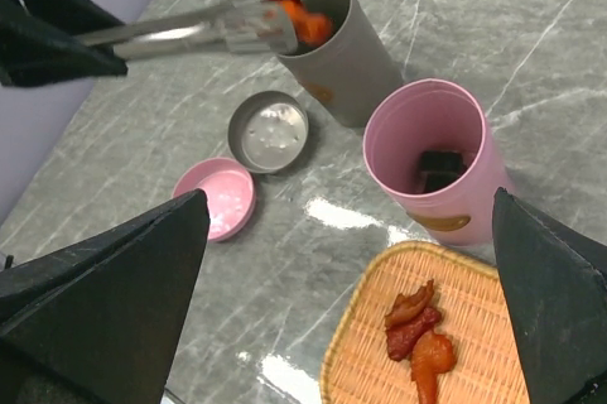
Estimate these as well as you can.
(1) How far ahead of the fingertips is the orange woven tray seen at column 369, row 389, measured along the gripper's pointing direction? Tell me briefly.
Solution: Still 3.8 centimetres.
(2) lateral delta fingertips to the orange woven tray seen at column 369, row 389
Tell me briefly.
Solution: About 0.9 centimetres to the right.
(3) What is the forward (approach-axis) distance from the jaw tips to the grey cylindrical container seen at column 348, row 73? Tell me briefly.
Solution: I'd say 31.5 centimetres.
